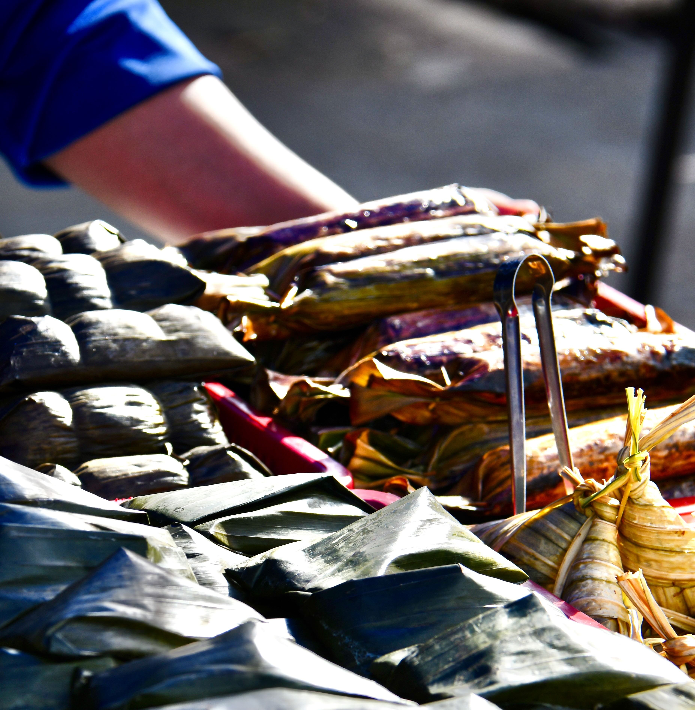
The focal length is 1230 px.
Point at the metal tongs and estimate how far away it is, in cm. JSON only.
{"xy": [515, 367], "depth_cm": 50.5}
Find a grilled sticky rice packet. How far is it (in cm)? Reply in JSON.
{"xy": [412, 281], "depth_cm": 64.3}
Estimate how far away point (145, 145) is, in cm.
82.0
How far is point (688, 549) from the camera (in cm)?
47.9
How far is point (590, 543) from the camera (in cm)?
48.2
